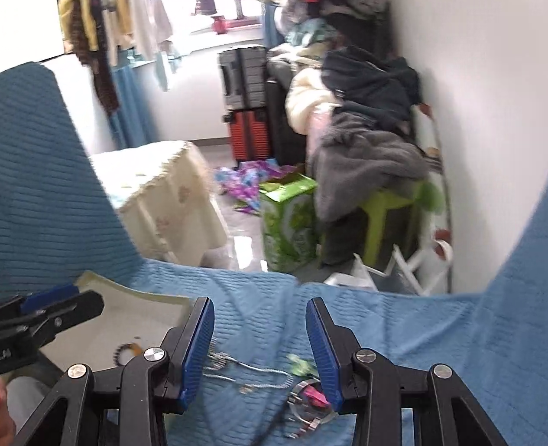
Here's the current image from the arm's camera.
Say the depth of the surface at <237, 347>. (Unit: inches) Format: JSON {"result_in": 14.5}
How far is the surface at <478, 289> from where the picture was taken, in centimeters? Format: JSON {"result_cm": 49.1}
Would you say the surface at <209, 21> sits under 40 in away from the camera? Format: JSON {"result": false}
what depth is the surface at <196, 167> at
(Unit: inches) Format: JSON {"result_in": 32.9}
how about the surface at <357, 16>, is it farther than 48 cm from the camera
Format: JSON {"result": true}
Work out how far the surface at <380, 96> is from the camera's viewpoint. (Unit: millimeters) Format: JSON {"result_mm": 743}
